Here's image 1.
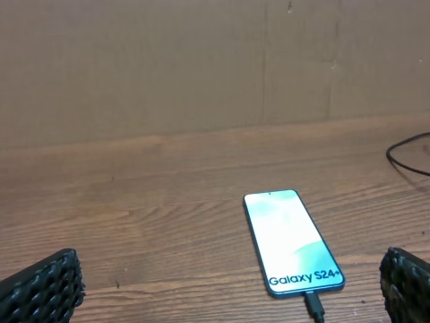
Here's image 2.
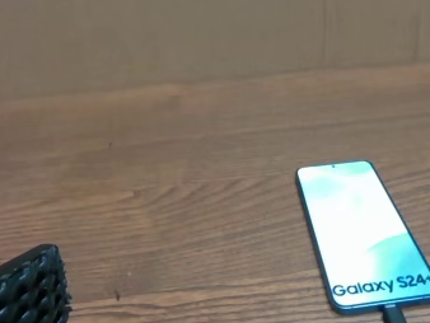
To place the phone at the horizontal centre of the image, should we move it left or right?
Left.
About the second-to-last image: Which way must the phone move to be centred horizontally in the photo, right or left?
Left.
